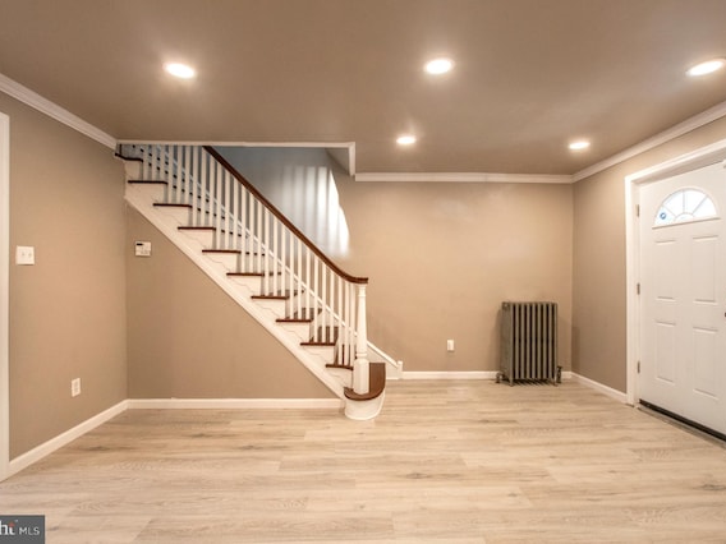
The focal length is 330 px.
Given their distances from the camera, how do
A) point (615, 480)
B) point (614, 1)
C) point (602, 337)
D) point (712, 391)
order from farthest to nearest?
point (602, 337), point (712, 391), point (615, 480), point (614, 1)

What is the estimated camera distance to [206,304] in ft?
10.2

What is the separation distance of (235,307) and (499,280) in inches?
116

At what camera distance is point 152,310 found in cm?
312

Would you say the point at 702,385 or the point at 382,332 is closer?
the point at 702,385

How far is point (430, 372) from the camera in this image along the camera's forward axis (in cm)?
395

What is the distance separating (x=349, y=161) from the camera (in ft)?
11.4

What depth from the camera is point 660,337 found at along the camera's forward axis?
2938 millimetres

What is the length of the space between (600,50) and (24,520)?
379cm

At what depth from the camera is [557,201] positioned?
399 centimetres

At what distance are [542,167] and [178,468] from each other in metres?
4.25

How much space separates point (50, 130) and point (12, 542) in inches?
96.4

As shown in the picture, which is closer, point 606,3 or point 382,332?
point 606,3

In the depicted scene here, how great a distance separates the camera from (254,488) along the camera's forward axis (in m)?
1.93

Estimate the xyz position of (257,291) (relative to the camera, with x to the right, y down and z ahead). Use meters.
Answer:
(-0.98, 0.19, 3.13)

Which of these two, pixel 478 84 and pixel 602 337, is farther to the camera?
pixel 602 337

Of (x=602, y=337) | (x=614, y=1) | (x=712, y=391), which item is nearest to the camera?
(x=614, y=1)

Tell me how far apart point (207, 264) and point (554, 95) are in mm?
3032

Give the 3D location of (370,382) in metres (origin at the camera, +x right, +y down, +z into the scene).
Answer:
(0.07, 1.05, 3.16)

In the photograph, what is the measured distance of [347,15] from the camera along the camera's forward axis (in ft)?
4.95

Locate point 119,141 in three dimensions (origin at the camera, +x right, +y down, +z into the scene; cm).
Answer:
(-217, -117, 301)

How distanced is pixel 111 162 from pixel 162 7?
2.00 meters

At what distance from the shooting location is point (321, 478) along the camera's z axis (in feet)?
6.61
